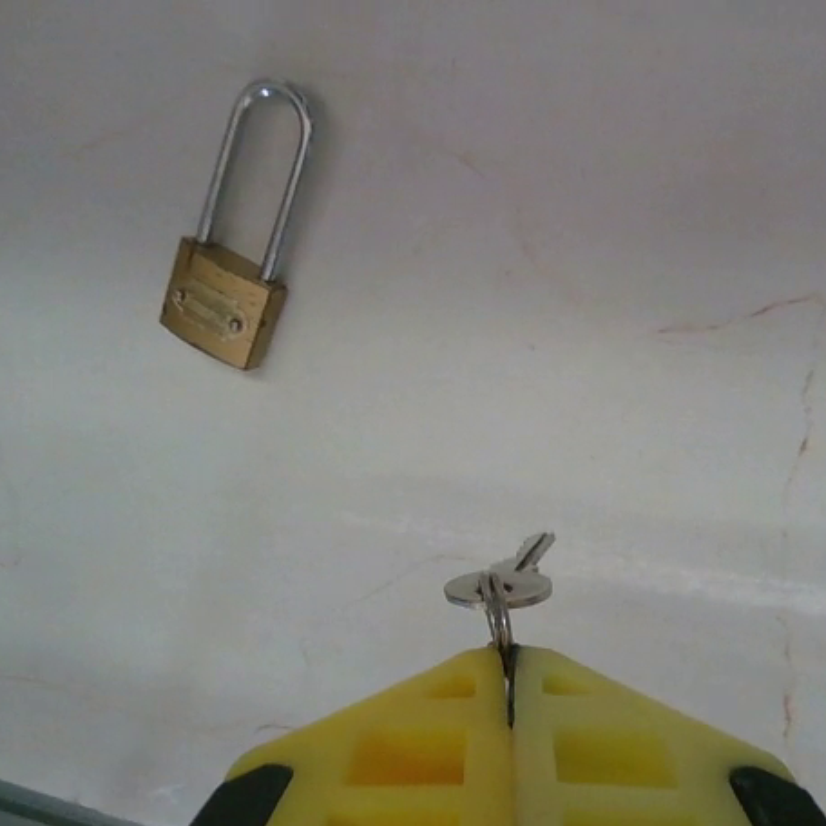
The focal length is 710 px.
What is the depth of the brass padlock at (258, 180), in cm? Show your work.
True size ≈ 7.3 cm
Opposite edges: (208, 354), (286, 84)
Apparent size = √((286 - 208)² + (354 - 84)²) = 281 px
Distance from the camera = focal length · true size / apparent size = 710 · 7.3 / 281 = 18.4 cm
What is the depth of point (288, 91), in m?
0.18
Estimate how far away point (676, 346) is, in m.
0.17
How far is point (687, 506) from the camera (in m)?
0.18
